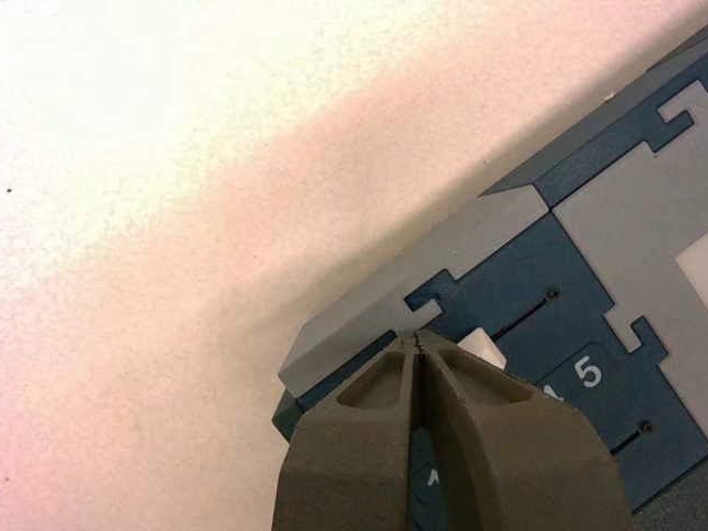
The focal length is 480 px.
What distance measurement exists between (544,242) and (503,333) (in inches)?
1.23

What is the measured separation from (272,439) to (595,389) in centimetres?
15.7

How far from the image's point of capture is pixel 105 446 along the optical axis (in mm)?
242

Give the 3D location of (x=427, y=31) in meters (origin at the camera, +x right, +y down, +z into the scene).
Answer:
(0.035, -0.112, 0.227)

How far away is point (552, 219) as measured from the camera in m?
0.146

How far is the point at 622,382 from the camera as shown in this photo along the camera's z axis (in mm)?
150

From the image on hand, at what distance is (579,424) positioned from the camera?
76 mm

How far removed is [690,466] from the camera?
0.497ft

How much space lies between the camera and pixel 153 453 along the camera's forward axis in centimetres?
24.2

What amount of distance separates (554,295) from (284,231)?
0.132m

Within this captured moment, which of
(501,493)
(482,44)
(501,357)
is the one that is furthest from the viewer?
(482,44)

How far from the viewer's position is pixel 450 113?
0.754 ft

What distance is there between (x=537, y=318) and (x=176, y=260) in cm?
16.8

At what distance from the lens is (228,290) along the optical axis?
236mm

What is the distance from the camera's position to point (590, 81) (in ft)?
0.750

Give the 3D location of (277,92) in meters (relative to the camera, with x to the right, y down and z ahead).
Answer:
(-0.036, -0.082, 0.230)

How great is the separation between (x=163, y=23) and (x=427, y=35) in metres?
0.123

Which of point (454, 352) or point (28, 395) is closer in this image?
point (454, 352)

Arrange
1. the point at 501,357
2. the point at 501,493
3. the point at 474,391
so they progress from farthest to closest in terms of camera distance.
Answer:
1. the point at 501,357
2. the point at 474,391
3. the point at 501,493

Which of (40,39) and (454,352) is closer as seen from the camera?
(454,352)

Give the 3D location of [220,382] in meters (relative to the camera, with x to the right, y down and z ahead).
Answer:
(-0.065, 0.057, 0.239)

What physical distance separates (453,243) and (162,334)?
0.157 meters

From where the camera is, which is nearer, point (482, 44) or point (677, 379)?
point (677, 379)
